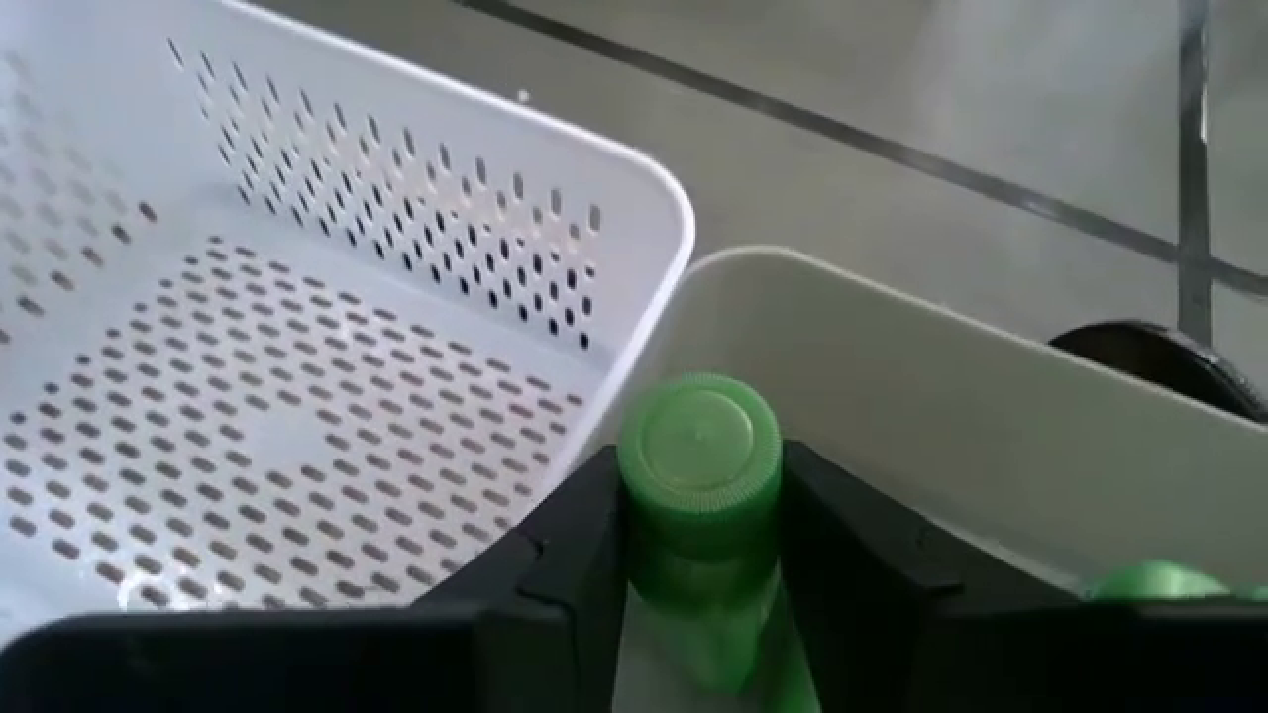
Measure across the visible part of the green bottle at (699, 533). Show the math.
Actual size ≈ 2.0 cm
Edges: (631, 533), (775, 533)
Apparent size = 775 - 631 = 144 px
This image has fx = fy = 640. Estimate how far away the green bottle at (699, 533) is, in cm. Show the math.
Depth = focal length * actual size / apparent size = 640 * 2.0 / 144 = 8.9 cm
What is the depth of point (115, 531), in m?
0.172
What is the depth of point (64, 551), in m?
0.170
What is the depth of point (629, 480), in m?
0.085
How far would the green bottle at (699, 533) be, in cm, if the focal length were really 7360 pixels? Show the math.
Depth = focal length * actual size / apparent size = 7360 * 2.0 / 144 = 102.2 cm
